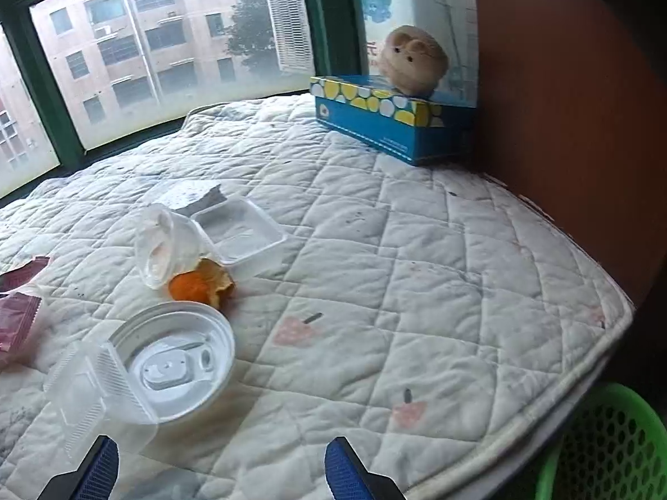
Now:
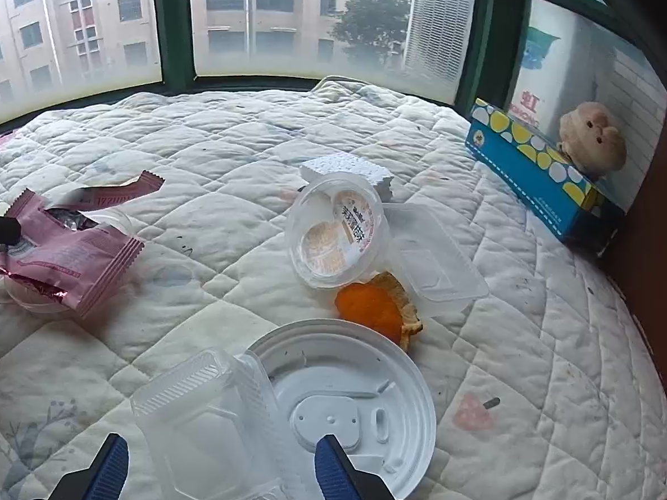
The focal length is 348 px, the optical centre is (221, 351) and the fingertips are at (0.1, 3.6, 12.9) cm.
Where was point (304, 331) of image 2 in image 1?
[145, 318]
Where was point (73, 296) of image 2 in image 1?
[5, 344]
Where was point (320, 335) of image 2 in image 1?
[155, 317]
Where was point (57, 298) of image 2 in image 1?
out of view
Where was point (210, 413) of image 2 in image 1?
[78, 376]
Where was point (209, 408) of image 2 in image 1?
[77, 374]
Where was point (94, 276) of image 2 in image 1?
[15, 328]
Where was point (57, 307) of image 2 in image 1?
[0, 354]
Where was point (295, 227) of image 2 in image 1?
[141, 254]
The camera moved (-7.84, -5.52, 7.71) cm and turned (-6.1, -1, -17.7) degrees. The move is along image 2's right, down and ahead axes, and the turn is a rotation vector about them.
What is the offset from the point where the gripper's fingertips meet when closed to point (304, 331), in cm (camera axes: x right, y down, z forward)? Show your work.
In image 1: (145, 318)
Lens distortion: small
Without the rotation = (145, 318) rotated by (6.1, 1, 17.7) degrees = (169, 260)
Disparity in x = 169 - 304 = -135 px
Pixels from centre = 169 - 221 = -52 px
Depth = (focal length * move right - pixels from centre * move ahead) / disparity = (348 * (-7.84) - (-52) * 7.71) / (-135) = (-2728.32 - (-400.92)) / (-135) = -2327.4 / (-135) = 17.2 cm
Right of the camera = (x - centre x) * depth / focal length = (304 - 221) * 17.2 / 348 = 4.1 cm
Down from the camera = (y - centre y) * depth / focal length = (331 - 351) * 17.2 / 348 = -1.0 cm
From the fingertips = (right, down, depth) - fingertips = (4.1, -1.0, 17.2) - (0.1, 3.6, 12.9) = (4.0, -4.6, 4.3) cm
Between the fingers? no
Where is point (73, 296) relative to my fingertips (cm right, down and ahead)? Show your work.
In image 1: (5, 344)
Lens distortion: too large to triangulate
Depth by eye: about 17.4 cm
Right of the camera: about -8.0 cm
Down from the camera: about -3.0 cm
From the fingertips = (right, down, depth) - fingertips = (-8.0, -3.0, 17.4) - (0.1, 3.6, 12.9) = (-8.1, -6.6, 4.5) cm
Between the fingers? no
